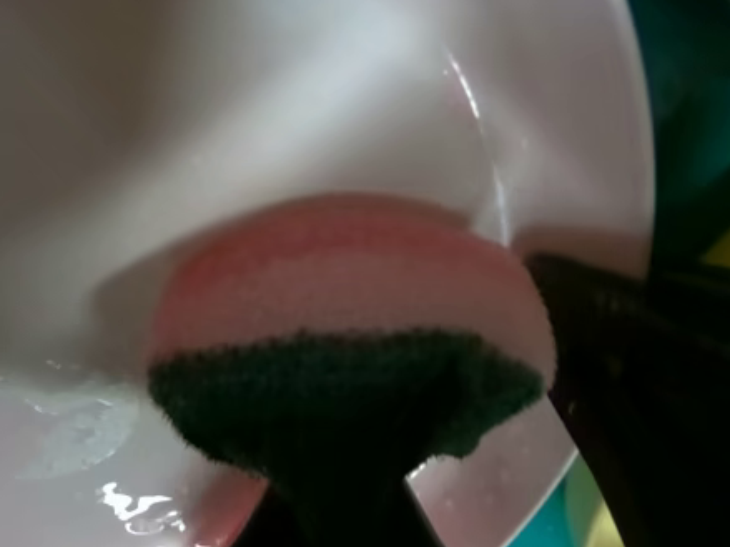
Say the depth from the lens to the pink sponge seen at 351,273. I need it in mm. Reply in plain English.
The distance from the camera to the pink sponge seen at 351,273 is 74 millimeters.
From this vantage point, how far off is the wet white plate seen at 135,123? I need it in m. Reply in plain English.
In camera coordinates, the wet white plate seen at 135,123 has a depth of 0.068 meters.
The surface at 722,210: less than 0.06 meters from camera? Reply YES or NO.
NO
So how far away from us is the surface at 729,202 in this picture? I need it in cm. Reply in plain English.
In this image, the depth of the surface at 729,202 is roughly 11.9 centimeters.
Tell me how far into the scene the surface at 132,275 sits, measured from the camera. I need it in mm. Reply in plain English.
Along the camera's viewing axis, the surface at 132,275 is 77 millimeters out.
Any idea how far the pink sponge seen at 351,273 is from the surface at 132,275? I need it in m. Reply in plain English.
Straight-line distance, the pink sponge seen at 351,273 to the surface at 132,275: 0.032 meters.
